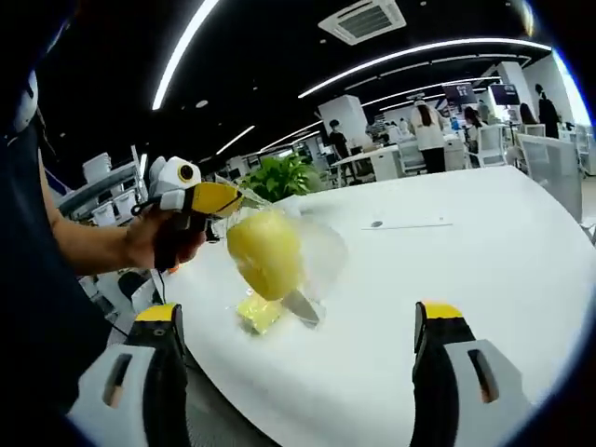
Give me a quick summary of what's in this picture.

A wide-angle view of an open office with a gripper at the bottom edge, a person on the left holding a second yellow and black device with something yellow at its end over a white table, and people and desks in the background.

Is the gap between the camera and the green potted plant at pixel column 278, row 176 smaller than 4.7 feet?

yes

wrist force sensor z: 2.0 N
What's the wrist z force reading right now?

The wrist z force reads 2.0 N.

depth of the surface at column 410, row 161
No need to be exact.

9 feet

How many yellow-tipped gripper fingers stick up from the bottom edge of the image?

There are two of them.

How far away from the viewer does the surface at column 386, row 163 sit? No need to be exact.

9 feet

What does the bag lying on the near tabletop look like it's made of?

clear plastic

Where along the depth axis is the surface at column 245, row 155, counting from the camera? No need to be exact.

18 feet

